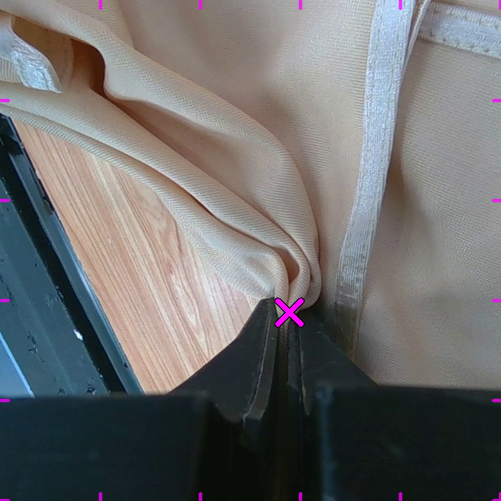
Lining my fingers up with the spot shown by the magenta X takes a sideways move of 2 millimetres right.
